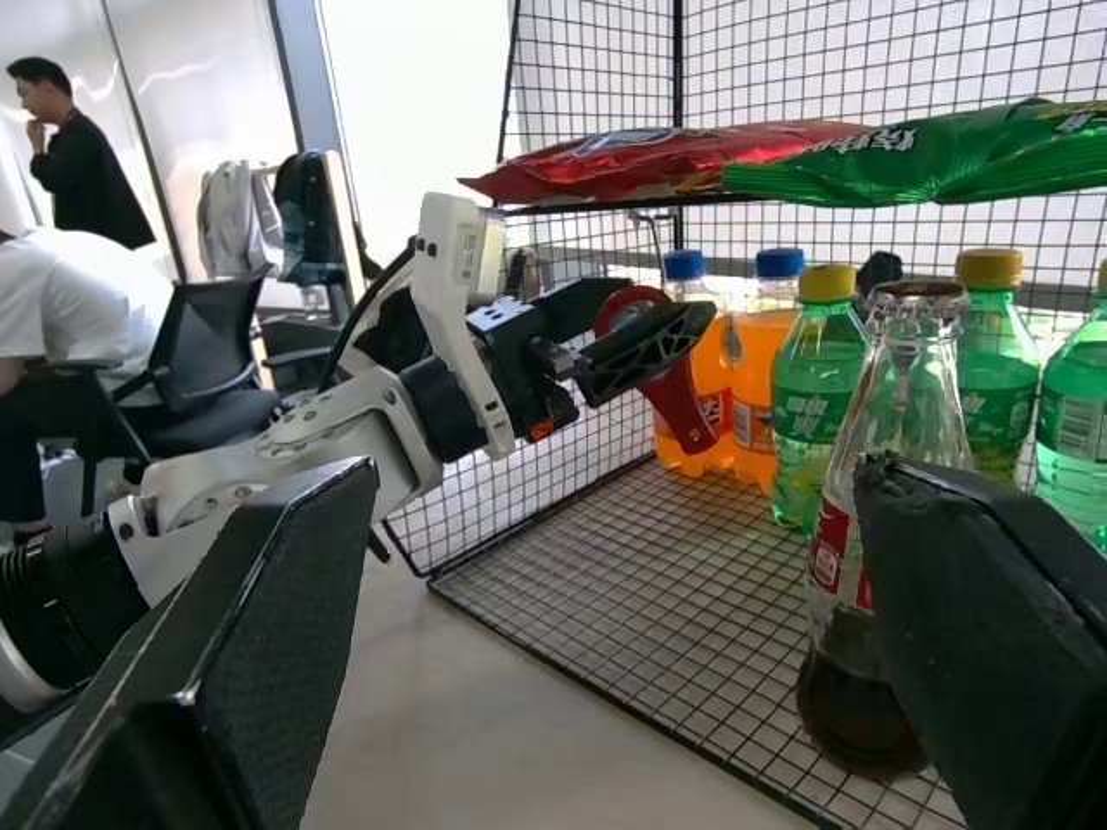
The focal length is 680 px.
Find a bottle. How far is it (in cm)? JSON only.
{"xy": [817, 367], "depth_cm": 35.3}
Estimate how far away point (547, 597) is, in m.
0.376
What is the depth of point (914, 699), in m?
0.081
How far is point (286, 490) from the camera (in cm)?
8.3
